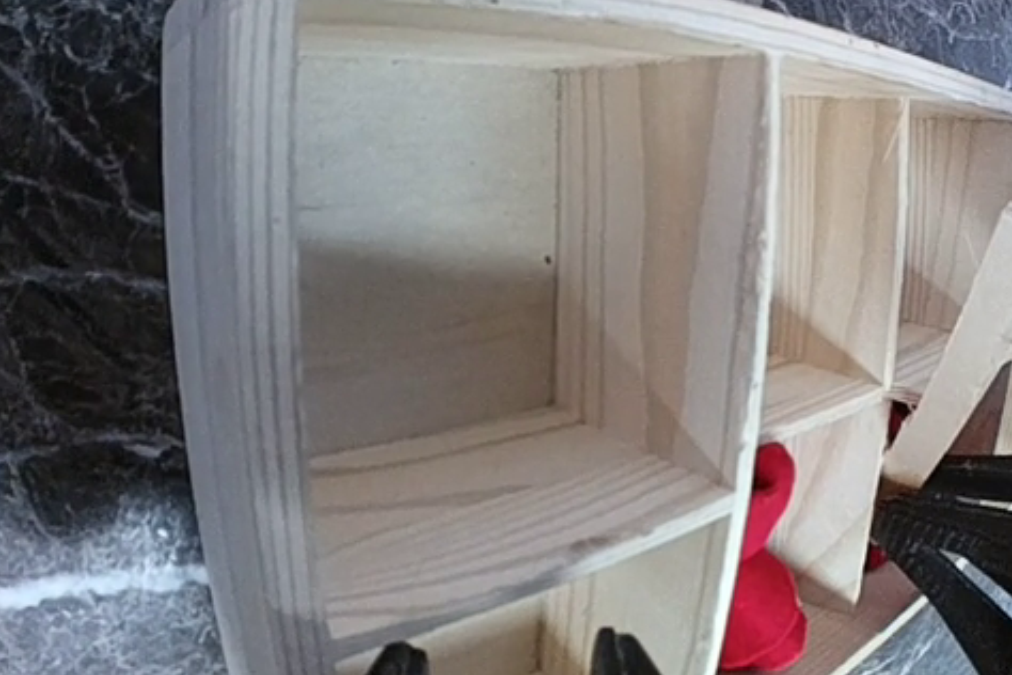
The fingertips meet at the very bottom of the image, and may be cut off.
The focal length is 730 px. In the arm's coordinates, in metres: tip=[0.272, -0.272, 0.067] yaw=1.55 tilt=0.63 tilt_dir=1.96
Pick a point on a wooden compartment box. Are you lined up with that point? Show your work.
Wooden compartment box: at (534, 236)
Where the gripper would land if it went straight down: (346, 505)
Offset right in the image ≈ 0.042 m
Offset up in the image ≈ 0.049 m
Image right, in the arm's axes = (cos(yaw), sin(yaw)) = (cos(1.55), sin(1.55)) = (0.021, 1.000)
Image up, in the arm's axes = (-sin(yaw), cos(yaw)) = (-1.000, 0.021)
Move = offset right · image right + offset up · image up = 0.042 · (0.021, 1.000) + 0.049 · (-1.000, 0.021) = (-0.048, 0.043) m
Target = tip + move = (0.272, -0.272) + (-0.048, 0.043) = (0.224, -0.229) m
Distance to move = √((-0.048)² + 0.043²) = 0.064 m
Lined up (within 0.02 m)? 0.064 ≥ 0.02, so no
